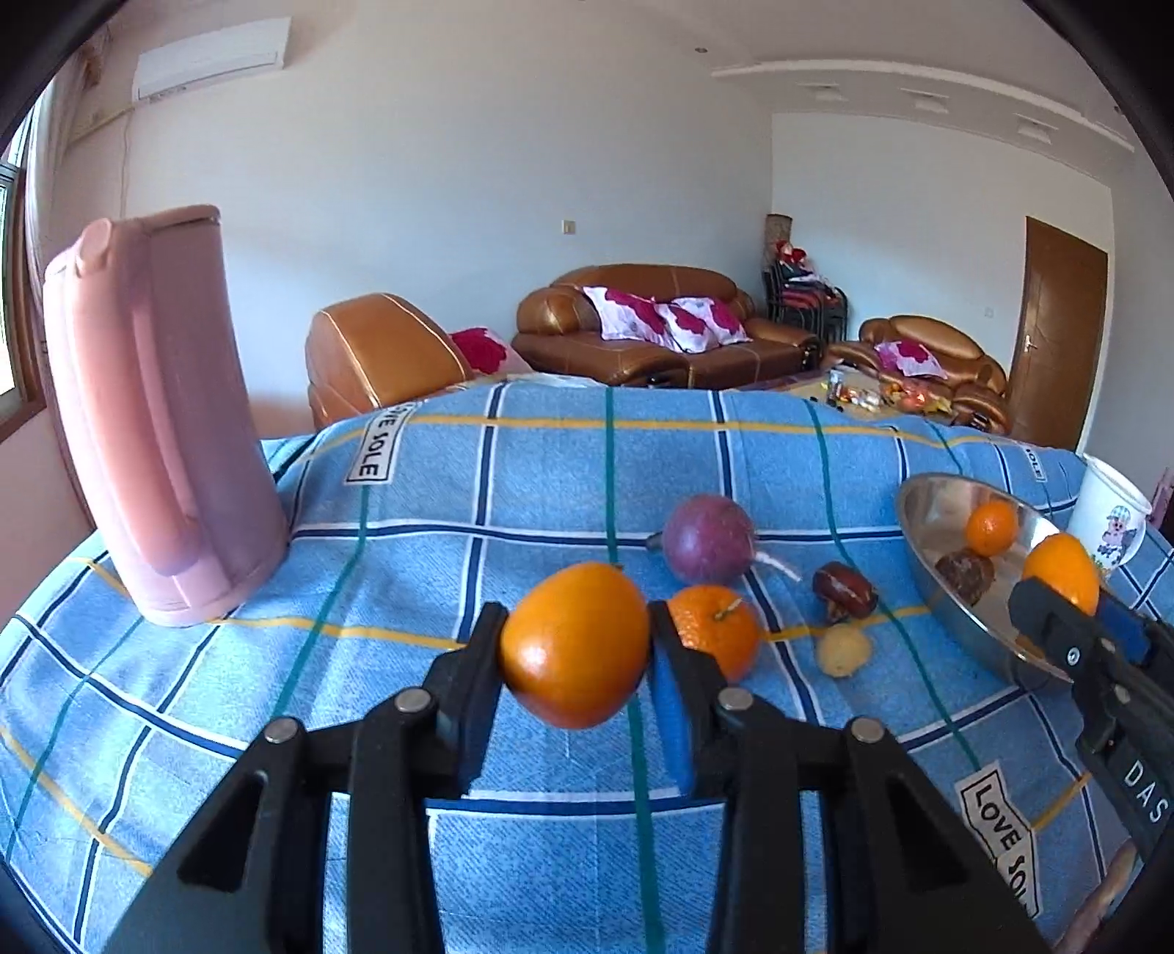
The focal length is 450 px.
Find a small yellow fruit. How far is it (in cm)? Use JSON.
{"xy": [844, 649], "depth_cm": 17.2}
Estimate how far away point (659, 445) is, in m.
0.290
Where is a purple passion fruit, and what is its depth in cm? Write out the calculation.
Position in the image: (705, 538)
Opposite edges: (660, 539), (754, 539)
Apparent span = 754 − 660 = 94 px
Physical span ≈ 4.8 cm
Depth = focal length × physical span / apparent span = 450 × 4.8 / 94 = 23.0 cm
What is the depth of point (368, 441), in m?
0.288
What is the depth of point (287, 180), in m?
1.388
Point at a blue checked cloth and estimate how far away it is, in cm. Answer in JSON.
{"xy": [513, 497], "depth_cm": 27.7}
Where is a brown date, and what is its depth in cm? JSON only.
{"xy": [844, 586], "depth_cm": 19.5}
